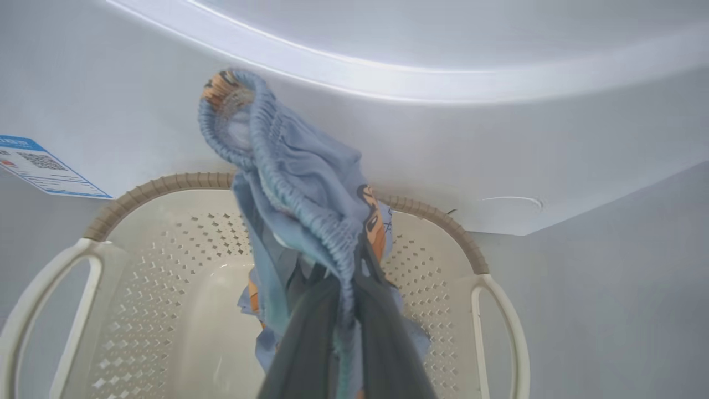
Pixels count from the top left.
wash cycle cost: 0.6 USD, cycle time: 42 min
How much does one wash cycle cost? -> One wash cycle costs 0.6 USD.
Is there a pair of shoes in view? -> No, there are no shoes in view.
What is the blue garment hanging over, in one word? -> Basket
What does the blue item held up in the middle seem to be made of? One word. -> Fabric
How far from the camera would you say point (182, 25) is? Give it in m. -> 0.133
What distance is the spot at (510, 202) from the camera at? Give it in m. -> 0.291
Give me the depth of the basket at (166, 182). Give it in m. -> 0.193
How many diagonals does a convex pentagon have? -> A convex pentagon has five diagonals.
Quick one: point (589, 268) or point (446, 31), which is farther out from the camera? -> point (589, 268)
